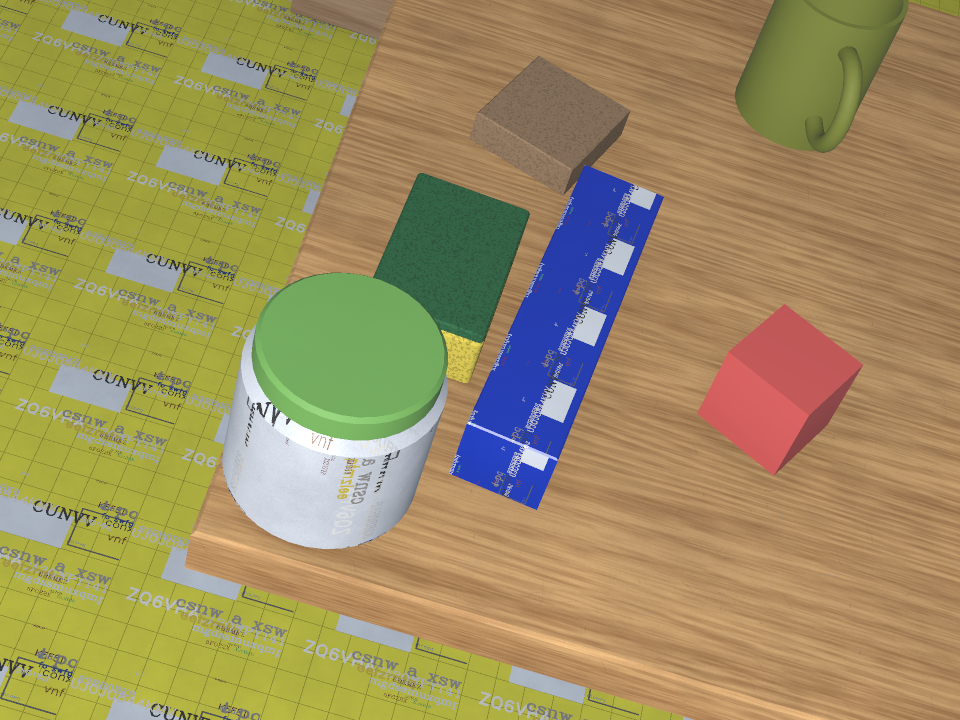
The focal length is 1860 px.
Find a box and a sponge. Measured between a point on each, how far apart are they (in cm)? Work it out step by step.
Box: pixel (556, 339), depth ≈ 87.3 cm
Sponge: pixel (454, 261), depth ≈ 89.4 cm
Difference in the image plane ≈ 6.1 cm
Depth difference = 89.4 - 87.3 = 2.1 cm
Total distance = √(difference in the image plane² + depth difference²) = √(6.1² + 2.1²) = 6.5 cm
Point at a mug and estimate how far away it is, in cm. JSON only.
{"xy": [815, 68], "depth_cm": 101.7}
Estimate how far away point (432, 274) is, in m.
0.89
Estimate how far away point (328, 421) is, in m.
0.75
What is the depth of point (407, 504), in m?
0.82
